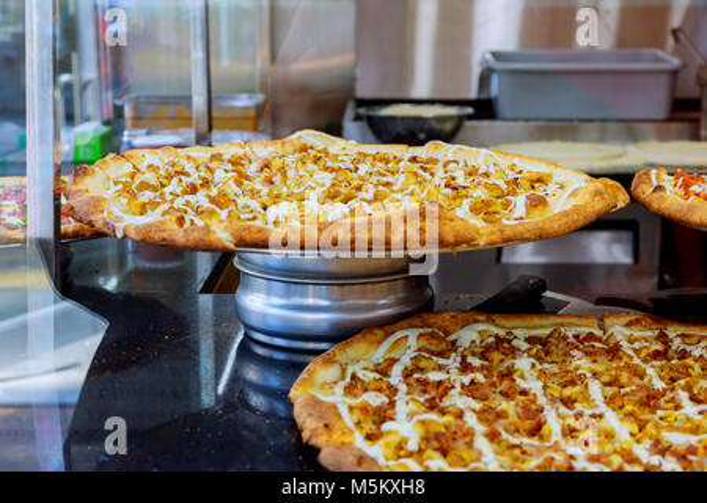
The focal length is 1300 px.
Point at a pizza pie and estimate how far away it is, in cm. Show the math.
Pixel: (332, 197)
Edges: (68, 192), (624, 197)
Size in the image = sqrt((624 - 68)^2 + (197 - 192)^2) = 556 px
True size: about 47.8 cm
Depth = focal length * true size / size in the image = 1300 * 47.8 / 556 = 111.8 cm
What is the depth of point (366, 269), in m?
1.086
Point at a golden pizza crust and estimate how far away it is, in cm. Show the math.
Pixel: (341, 230)
Edges: (68, 197), (619, 206)
Size in the image = sqrt((619 - 68)^2 + (206 - 197)^2) = 551 px
True size: about 44.0 cm
Depth = focal length * true size / size in the image = 1300 * 44.0 / 551 = 103.8 cm
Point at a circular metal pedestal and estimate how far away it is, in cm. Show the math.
Pixel: (322, 296)
Edges: (236, 301), (431, 291)
Size in the image = sqrt((431 - 236)^2 + (301 - 291)^2) = 195 px
True size: about 16.4 cm
Depth = focal length * true size / size in the image = 1300 * 16.4 / 195 = 109.3 cm
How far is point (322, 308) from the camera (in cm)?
108.9
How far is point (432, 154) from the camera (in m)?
1.301
